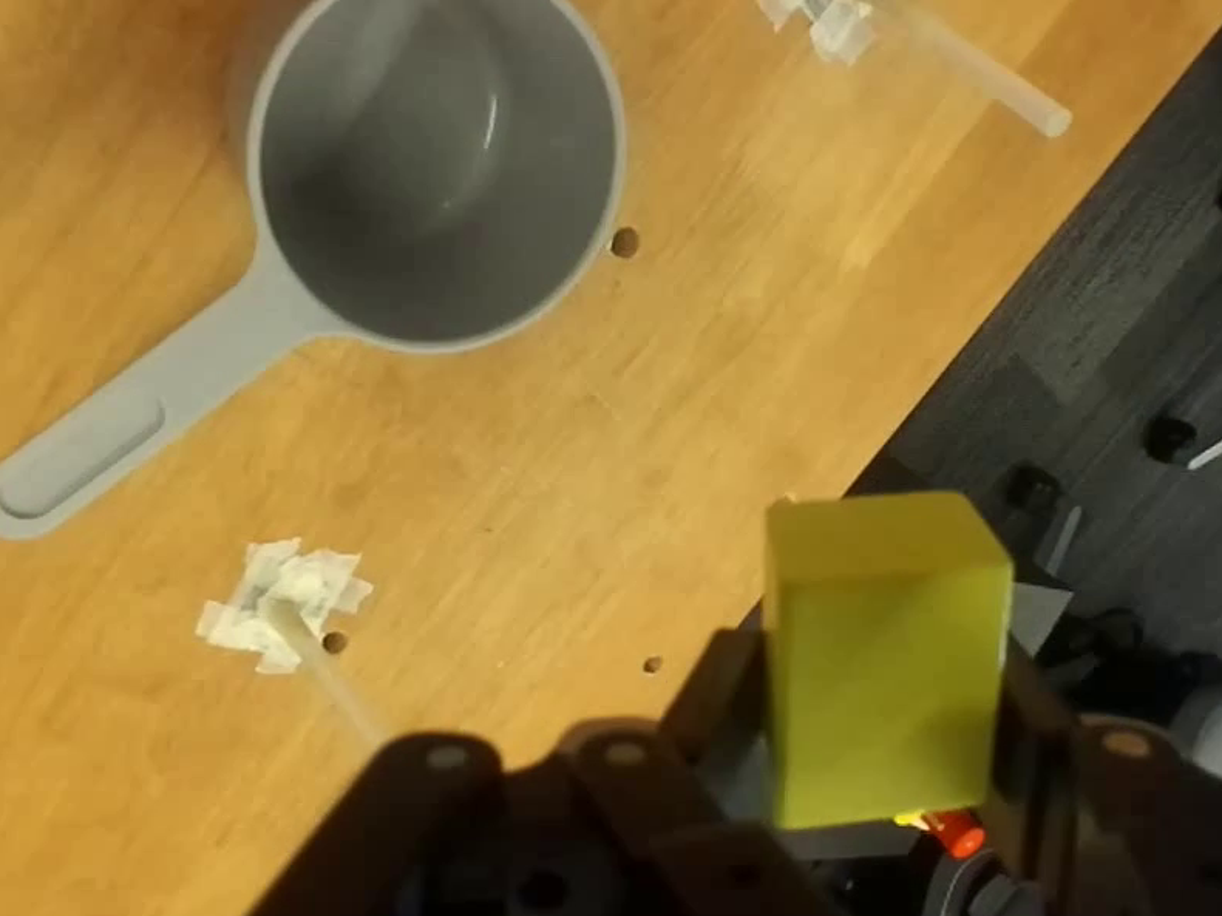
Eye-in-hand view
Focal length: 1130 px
Prompt: The yellow block: how wide?
Response: Roughly 2.9 cm.

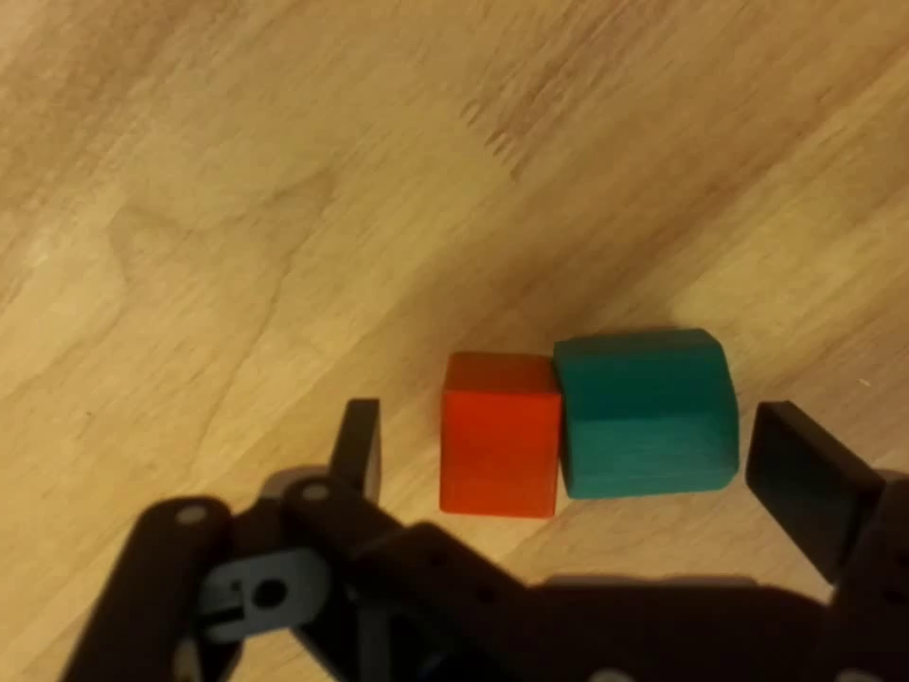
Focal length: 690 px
Prompt: The green block at (x=648, y=389): how wide?
Response: Roughly 3.8 cm.

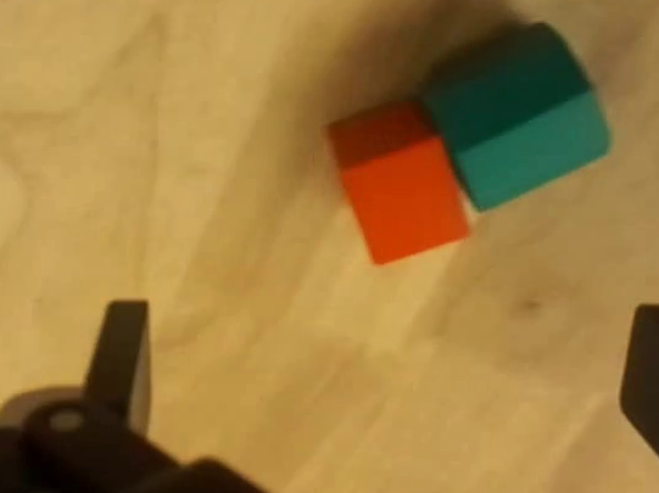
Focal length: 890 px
Prompt: The orange-red block at (x=392, y=162): how wide?
Response: Roughly 2.7 cm.

